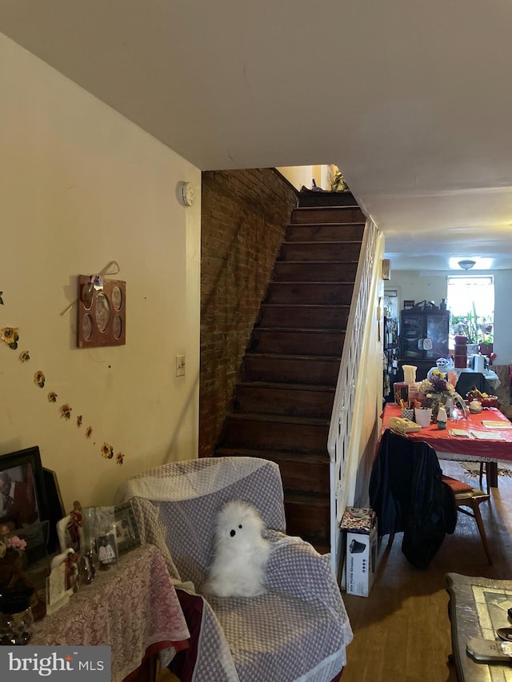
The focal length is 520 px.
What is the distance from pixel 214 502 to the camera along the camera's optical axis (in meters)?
2.43

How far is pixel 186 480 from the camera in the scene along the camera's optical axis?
241 centimetres

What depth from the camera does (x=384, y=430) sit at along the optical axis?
390 centimetres

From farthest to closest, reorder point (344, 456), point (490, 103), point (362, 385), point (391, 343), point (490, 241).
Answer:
point (391, 343)
point (490, 241)
point (362, 385)
point (344, 456)
point (490, 103)

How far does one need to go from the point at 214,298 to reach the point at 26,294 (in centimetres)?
184

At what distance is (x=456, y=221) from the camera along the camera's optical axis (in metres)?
4.59

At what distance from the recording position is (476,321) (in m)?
9.40

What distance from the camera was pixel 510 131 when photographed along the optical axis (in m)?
2.43

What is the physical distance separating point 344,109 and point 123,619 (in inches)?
82.5

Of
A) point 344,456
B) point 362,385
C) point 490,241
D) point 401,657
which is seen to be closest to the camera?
point 401,657

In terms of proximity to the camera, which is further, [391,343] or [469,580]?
[391,343]

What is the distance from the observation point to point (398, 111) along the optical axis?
2.19m

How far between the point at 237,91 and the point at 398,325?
25.5 feet

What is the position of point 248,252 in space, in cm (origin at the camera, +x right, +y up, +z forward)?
(-6, 72, 421)

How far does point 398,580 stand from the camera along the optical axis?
10.6 ft

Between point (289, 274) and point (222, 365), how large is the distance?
1507 mm

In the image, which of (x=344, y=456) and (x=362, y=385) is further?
(x=362, y=385)

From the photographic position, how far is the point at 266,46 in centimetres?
169

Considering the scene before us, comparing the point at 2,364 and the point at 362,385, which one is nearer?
the point at 2,364

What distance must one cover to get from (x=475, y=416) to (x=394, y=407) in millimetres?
736

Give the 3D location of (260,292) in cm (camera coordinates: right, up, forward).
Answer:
(4, 43, 460)

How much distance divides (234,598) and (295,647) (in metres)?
0.37

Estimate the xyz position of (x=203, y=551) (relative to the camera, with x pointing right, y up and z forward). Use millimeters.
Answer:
(-239, -959, 2363)
